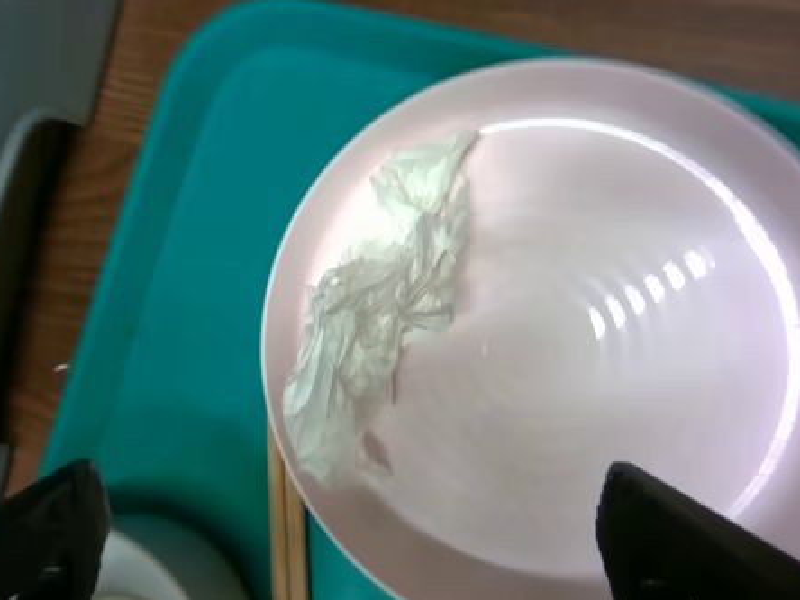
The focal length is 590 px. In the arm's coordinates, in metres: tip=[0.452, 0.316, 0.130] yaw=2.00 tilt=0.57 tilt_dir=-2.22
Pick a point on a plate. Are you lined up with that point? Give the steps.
Plate: at (665, 343)
Going straight down, the gripper lands at: (451, 394)
Offset right in the image ≈ 0.072 m
Offset up in the image ≈ 0.021 m
Image right, in the arm's axes = (cos(yaw), sin(yaw)) = (cos(2.00), sin(2.00)) = (-0.416, 0.909)
Image up, in the arm's axes = (-sin(yaw), cos(yaw)) = (-0.909, -0.416)
Move = offset right × image right + offset up × image up = 0.072 × (-0.416, 0.909) + 0.021 × (-0.909, -0.416) = (-0.049, 0.057) m
Target = tip + move = (0.452, 0.316) + (-0.049, 0.057) = (0.403, 0.373) m
Distance to move = √((-0.049)² + 0.057²) = 0.075 m
Lined up (within 0.02 m)? 0.075 ≥ 0.02, so no
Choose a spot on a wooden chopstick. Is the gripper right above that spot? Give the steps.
Wooden chopstick: at (289, 516)
Going straight down, the gripper lands at: (451, 394)
Offset right in the image ≈ -0.064 m
Offset up in the image ≈ -0.052 m
Image right, in the arm's axes = (cos(yaw), sin(yaw)) = (cos(2.00), sin(2.00)) = (-0.416, 0.909)
Image up, in the arm's axes = (-sin(yaw), cos(yaw)) = (-0.909, -0.416)
Move = offset right × image right + offset up × image up = -0.064 × (-0.416, 0.909) + (-0.052) × (-0.909, -0.416) = (0.074, -0.037) m
Target = tip + move = (0.452, 0.316) + (0.074, -0.037) = (0.526, 0.279) m
Distance to move = √(0.074² + (-0.037)²) = 0.083 m
Lined up (within 0.02 m)? 0.083 ≥ 0.02, so no
